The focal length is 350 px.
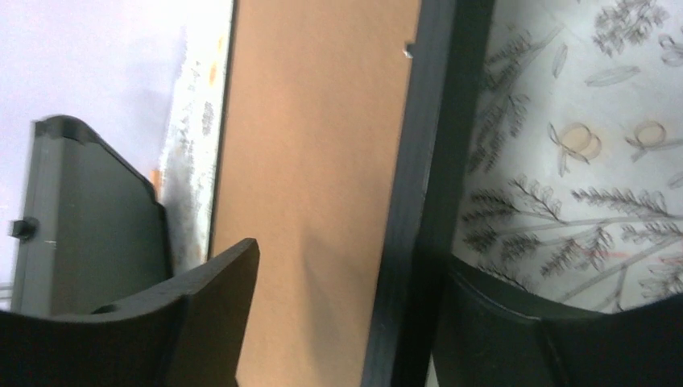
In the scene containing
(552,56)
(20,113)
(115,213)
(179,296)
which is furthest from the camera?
(20,113)

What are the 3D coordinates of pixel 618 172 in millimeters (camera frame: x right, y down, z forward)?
(90, -8, 112)

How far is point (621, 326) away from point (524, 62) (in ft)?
0.40

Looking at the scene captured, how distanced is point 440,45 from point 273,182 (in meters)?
0.19

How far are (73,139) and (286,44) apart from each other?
0.33 meters

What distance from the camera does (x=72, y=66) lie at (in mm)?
535

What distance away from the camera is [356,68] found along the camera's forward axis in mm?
194

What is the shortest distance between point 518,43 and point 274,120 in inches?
7.42

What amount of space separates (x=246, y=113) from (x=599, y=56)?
0.916 ft

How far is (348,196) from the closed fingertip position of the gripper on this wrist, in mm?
45

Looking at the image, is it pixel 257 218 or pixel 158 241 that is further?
pixel 158 241

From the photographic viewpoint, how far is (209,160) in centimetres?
45.0

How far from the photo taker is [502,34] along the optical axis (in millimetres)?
144

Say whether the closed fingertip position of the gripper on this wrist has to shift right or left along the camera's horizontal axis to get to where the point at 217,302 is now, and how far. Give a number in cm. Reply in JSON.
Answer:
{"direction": "left", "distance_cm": 3.3}

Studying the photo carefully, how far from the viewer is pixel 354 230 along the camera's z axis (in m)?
0.18

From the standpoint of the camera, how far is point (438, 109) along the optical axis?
4.07 inches

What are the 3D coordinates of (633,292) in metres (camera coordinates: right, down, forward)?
(0.092, 0.030, 0.108)

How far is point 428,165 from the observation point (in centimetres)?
10.5

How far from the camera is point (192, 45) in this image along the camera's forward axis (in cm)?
53.8

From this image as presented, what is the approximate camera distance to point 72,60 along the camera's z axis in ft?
1.73

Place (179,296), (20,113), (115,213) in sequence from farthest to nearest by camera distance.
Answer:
1. (20,113)
2. (115,213)
3. (179,296)

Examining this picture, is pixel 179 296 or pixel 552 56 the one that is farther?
pixel 552 56

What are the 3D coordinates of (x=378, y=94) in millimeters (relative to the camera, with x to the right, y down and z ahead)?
(18, -52, 176)

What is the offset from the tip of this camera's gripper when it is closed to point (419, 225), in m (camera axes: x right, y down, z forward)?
(0.025, -0.010, -0.044)

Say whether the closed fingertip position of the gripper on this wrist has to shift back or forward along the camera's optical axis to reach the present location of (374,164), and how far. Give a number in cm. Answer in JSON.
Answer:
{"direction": "forward", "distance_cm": 2.4}

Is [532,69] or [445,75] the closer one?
[445,75]

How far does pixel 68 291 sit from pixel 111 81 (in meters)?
0.38
